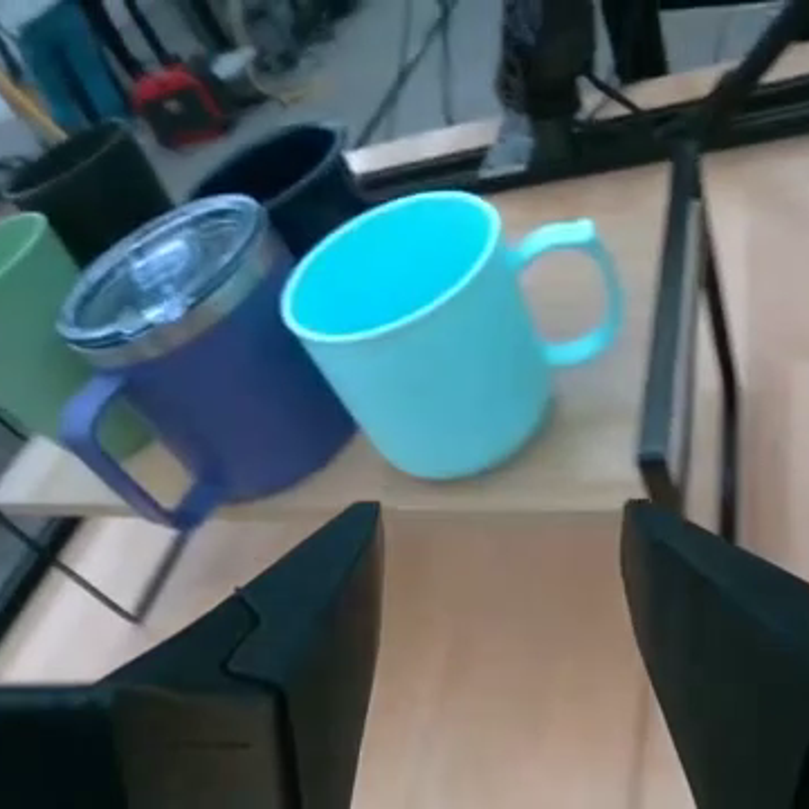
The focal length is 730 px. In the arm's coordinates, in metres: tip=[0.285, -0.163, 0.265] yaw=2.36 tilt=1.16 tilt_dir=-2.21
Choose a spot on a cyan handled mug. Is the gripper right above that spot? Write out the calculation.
Cyan handled mug: at (461, 401)
Where the gripper would land: below the picture
Offset right in the picture ~ -0.031 m
Offset up in the picture ~ 0.122 m
Picture right, in the arm's axes = (cos(yaw), sin(yaw)) = (cos(2.36), sin(2.36)) = (-0.710, 0.704)
Picture up, in the arm's axes = (-sin(yaw), cos(yaw)) = (-0.704, -0.710)
Move = offset right * picture right + offset up * picture up = -0.031 * (-0.710, 0.704) + 0.122 * (-0.704, -0.710) = (-0.064, -0.108) m
Target = tip + move = (0.285, -0.163) + (-0.064, -0.108) = (0.221, -0.271) m
Distance to move = sqrt((-0.064)**2 + (-0.108)**2) = 0.126 m
Lined up (within 0.02 m)? 0.126 >= 0.02, so no
